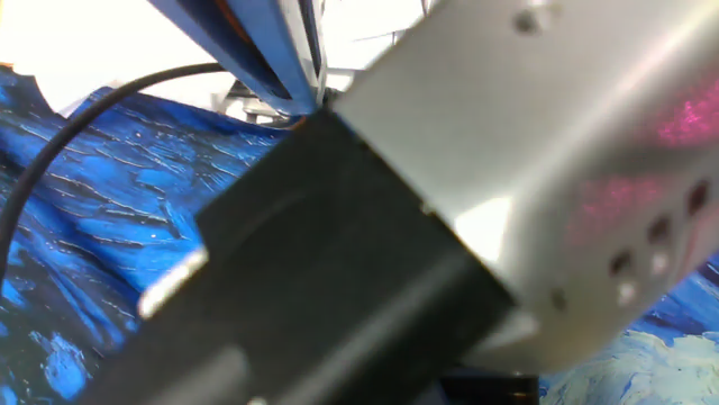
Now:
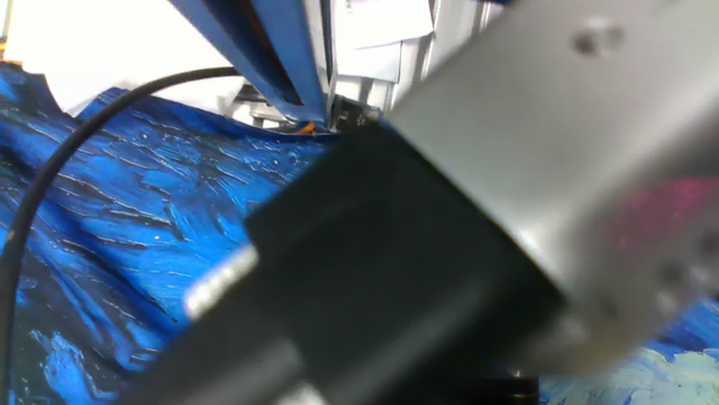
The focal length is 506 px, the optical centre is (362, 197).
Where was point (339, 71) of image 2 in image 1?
[329, 64]
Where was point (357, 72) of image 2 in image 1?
[350, 65]
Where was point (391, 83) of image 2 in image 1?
hidden
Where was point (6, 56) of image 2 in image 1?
out of view
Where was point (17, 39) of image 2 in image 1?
out of view
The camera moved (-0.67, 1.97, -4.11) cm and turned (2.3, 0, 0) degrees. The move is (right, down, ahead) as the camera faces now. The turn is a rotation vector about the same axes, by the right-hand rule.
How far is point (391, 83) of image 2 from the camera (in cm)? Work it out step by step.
Same point in image 1: hidden, so can't triangulate
Depth by eye ≈ 45.0 cm
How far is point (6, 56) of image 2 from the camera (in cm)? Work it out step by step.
Same point in image 1: out of view, so can't triangulate
Depth by eye ≈ 42.9 cm
